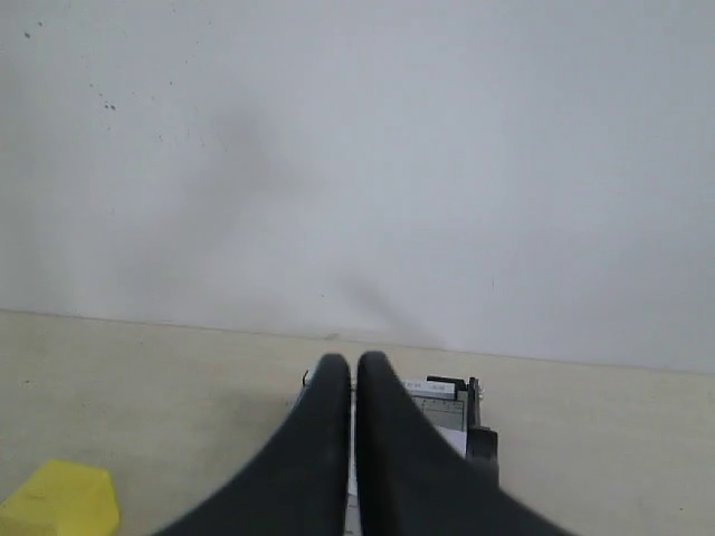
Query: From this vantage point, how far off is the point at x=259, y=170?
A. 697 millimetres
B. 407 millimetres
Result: A
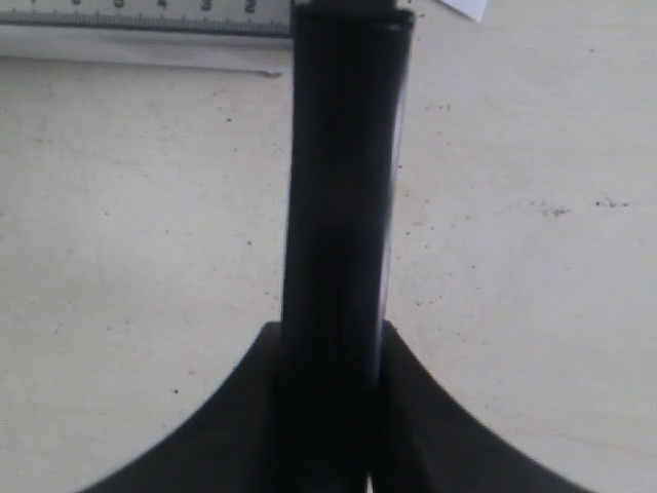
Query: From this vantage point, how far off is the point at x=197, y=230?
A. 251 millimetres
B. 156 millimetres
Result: B
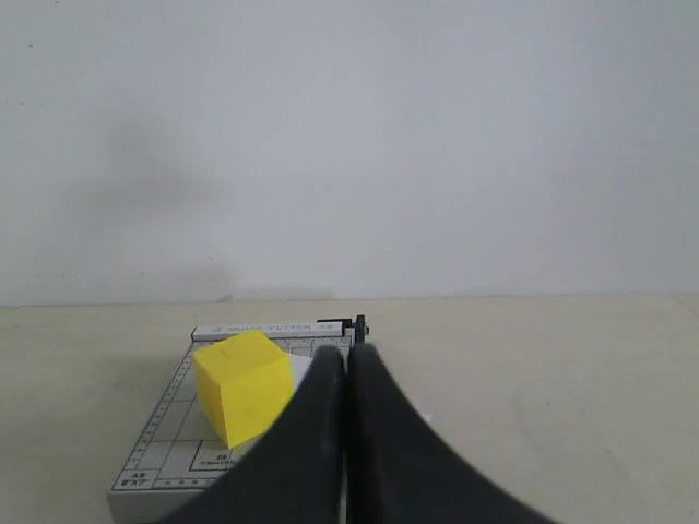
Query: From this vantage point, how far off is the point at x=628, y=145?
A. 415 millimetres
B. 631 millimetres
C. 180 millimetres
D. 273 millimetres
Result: B
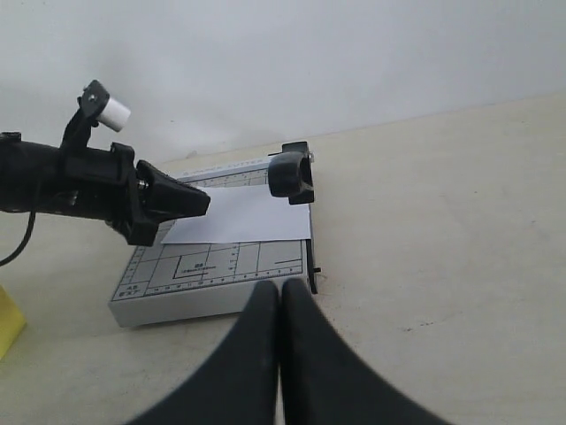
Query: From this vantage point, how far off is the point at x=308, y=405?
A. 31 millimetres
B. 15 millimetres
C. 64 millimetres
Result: C
